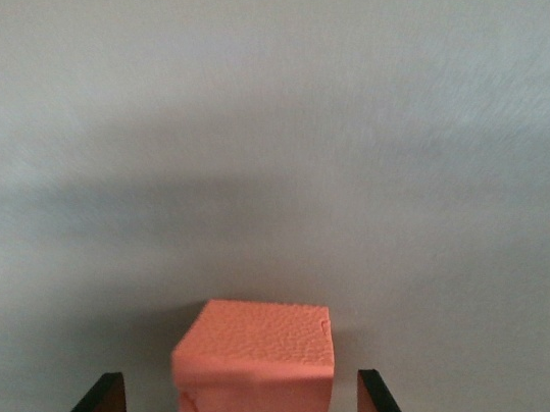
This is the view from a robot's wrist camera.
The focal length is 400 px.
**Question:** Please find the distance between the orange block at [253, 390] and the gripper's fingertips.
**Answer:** 0.024 m

